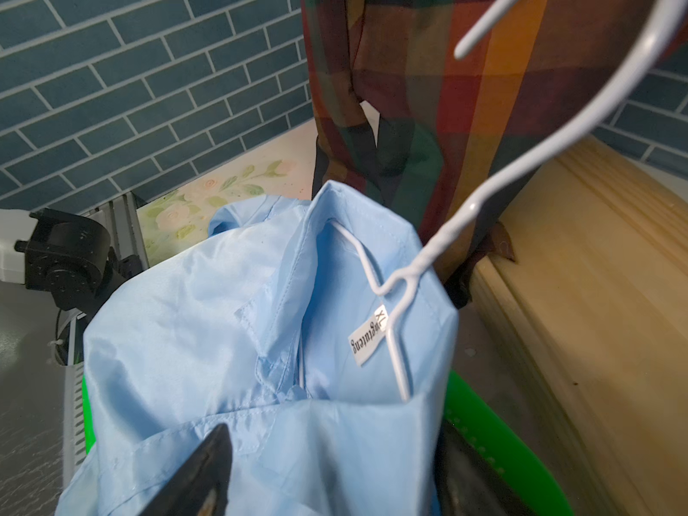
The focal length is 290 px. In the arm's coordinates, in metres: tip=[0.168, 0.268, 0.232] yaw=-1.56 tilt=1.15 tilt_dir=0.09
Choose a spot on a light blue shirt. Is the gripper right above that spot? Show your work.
Light blue shirt: pixel (201, 337)
Where the gripper would land: (365, 489)
Error right in the image ≈ -0.108 m
Error up in the image ≈ 0.077 m
Image right, in the arm's axes = (cos(yaw), sin(yaw)) = (cos(-1.56), sin(-1.56)) = (0.011, -1.000)
Image up, in the arm's axes = (-sin(yaw), cos(yaw)) = (1.000, 0.011)
Move = error right · image right + error up · image up = -0.108 · (0.011, -1.000) + 0.077 · (1.000, 0.011) = (0.076, 0.109) m
New position = tip + move = (0.168, 0.268) + (0.076, 0.109) = (0.244, 0.377) m
Distance to move = √(0.076² + 0.109²) = 0.133 m
Lined up (within 0.02 m)? 0.133 ≥ 0.02, so no
